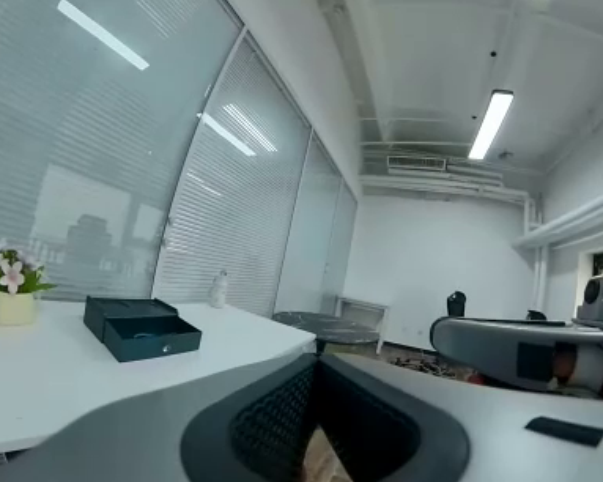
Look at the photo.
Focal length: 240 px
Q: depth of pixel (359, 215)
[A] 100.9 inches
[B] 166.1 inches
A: [B] 166.1 inches
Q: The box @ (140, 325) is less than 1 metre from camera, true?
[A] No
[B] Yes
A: [B] Yes
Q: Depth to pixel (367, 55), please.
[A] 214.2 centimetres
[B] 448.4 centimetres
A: [A] 214.2 centimetres
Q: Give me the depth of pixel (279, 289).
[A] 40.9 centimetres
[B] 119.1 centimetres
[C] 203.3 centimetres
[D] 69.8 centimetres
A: [C] 203.3 centimetres
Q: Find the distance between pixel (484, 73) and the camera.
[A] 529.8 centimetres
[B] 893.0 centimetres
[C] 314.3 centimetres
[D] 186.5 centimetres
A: [D] 186.5 centimetres
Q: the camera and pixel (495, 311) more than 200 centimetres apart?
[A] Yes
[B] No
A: [A] Yes
